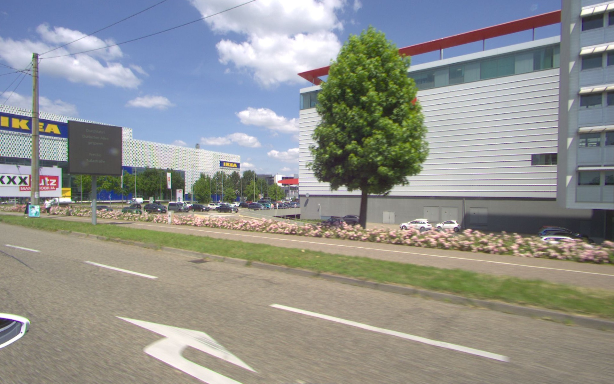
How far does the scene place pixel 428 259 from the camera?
26.3 feet

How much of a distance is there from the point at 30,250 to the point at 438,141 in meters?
52.4

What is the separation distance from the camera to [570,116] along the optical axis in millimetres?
29286

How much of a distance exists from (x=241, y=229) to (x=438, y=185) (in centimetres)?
4336

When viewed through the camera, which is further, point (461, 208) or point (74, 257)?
point (461, 208)

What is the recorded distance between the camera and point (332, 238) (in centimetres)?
1245

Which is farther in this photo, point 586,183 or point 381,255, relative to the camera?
point 586,183

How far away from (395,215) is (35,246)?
168 ft

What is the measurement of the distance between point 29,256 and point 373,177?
10.7 m

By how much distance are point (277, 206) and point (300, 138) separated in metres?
14.6

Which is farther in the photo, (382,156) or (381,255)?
(382,156)

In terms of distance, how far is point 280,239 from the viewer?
460 inches

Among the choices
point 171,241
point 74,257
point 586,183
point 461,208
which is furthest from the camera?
point 461,208

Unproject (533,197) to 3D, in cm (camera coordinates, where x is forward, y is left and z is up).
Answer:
(4449, -3199, 6)

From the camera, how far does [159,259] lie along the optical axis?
8.37 metres

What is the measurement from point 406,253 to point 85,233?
44.6ft

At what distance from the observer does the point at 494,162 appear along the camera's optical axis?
154 feet

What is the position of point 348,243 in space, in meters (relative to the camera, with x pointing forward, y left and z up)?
(11.13, -1.45, -1.54)

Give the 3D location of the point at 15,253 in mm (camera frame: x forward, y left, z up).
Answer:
(8755, 8140, -1492)

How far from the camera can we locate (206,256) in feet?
28.7

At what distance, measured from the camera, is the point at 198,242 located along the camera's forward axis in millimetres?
10379

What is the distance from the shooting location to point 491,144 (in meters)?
47.2

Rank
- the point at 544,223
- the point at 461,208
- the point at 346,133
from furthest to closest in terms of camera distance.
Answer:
the point at 461,208, the point at 544,223, the point at 346,133
